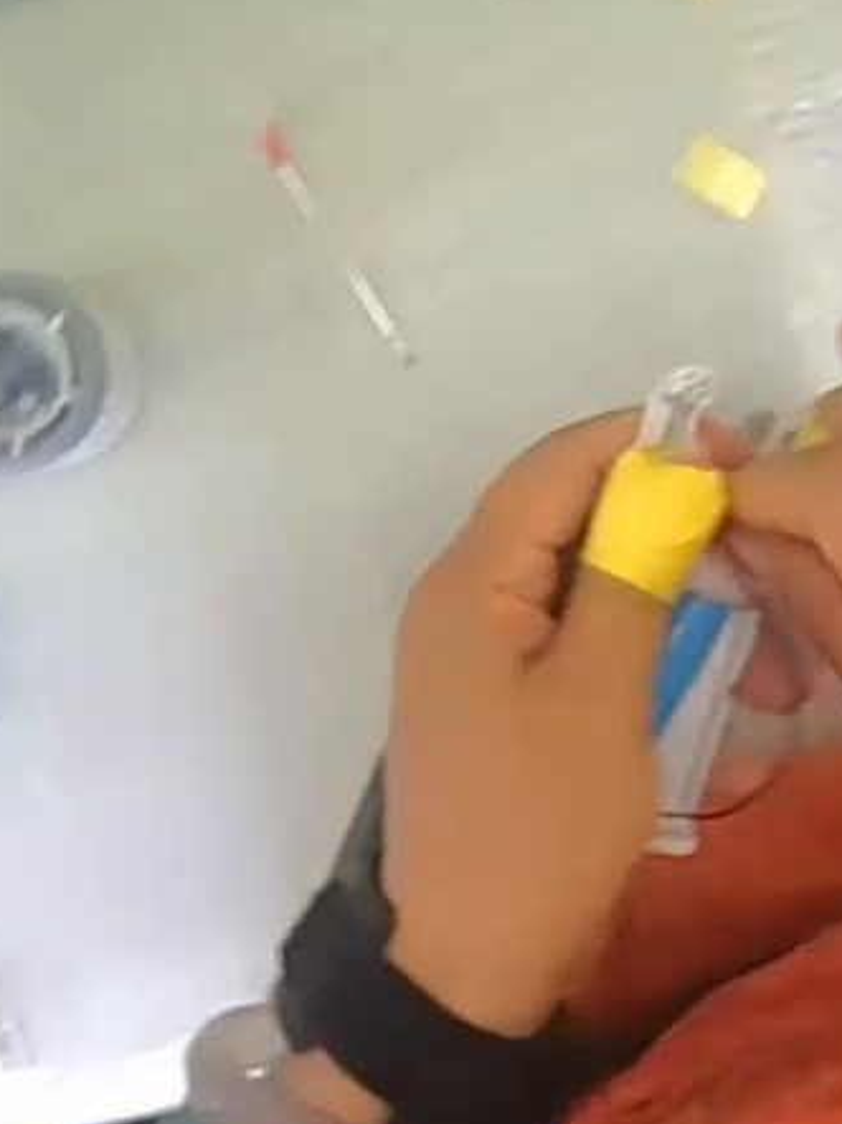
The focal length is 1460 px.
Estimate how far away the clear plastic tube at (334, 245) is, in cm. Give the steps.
Edges: (263, 127), (402, 363)
Real span ≈ 8.8 cm
Span in pixels = √((402 - 263)² + (363 - 127)²) = 274 px
Depth = focal length · real span / span in pixels = 1460 · 8.8 / 274 = 46.9 cm
